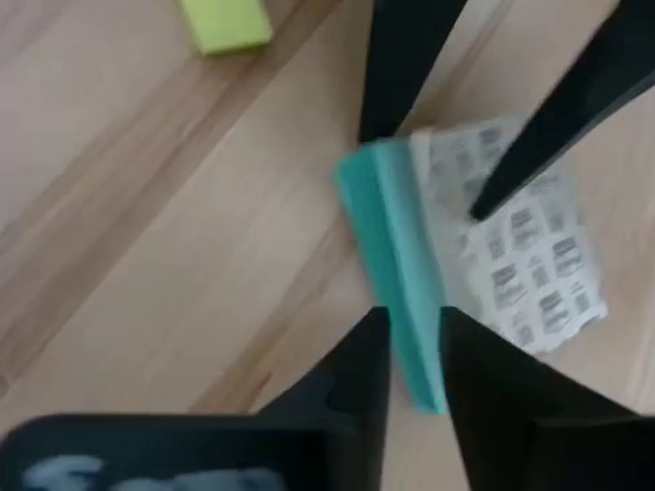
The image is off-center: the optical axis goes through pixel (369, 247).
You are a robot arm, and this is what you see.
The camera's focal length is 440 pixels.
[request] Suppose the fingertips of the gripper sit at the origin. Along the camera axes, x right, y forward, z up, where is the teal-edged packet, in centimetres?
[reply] (-0.9, 1.4, 3.8)
